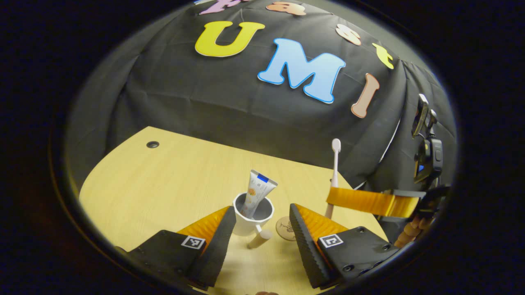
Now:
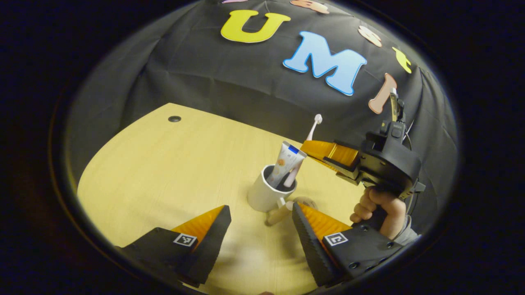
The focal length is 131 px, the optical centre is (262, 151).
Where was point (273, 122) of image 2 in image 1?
[253, 140]
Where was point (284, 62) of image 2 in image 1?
[259, 75]
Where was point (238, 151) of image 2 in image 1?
[217, 175]
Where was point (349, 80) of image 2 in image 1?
[328, 87]
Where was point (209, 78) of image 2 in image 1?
[185, 99]
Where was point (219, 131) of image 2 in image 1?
[197, 155]
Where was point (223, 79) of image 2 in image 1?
[198, 99]
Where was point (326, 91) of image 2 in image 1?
[304, 102]
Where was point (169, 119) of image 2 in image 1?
[147, 144]
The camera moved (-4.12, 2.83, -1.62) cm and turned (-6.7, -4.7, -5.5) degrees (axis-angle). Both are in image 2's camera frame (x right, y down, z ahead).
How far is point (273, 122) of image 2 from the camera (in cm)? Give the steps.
Same point in image 1: (253, 140)
Lens distortion: small
Corrected for the turn = (253, 140) rotated by (6.7, 4.7, 5.5) degrees = (266, 124)
Shift in x = 266 - 273 = -7 px, too small to triangulate
Estimated depth ~ 67.3 cm
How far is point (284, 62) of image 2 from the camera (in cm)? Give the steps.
Same point in image 1: (259, 75)
Lens distortion: too large to triangulate
Estimated depth ~ 47.1 cm
